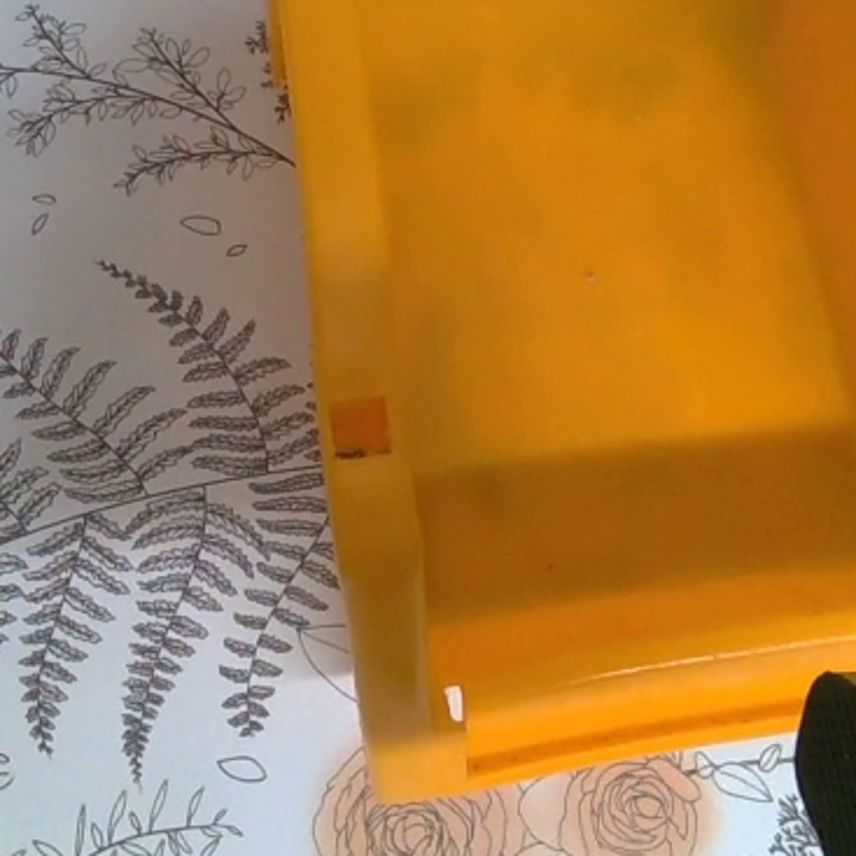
right shift needed to reach the orange bin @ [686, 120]? Reply YES or NO.

YES

Report the distance the orange bin lies ahead of the fingertips along the gripper's heading. In cm, please.

13.3 cm

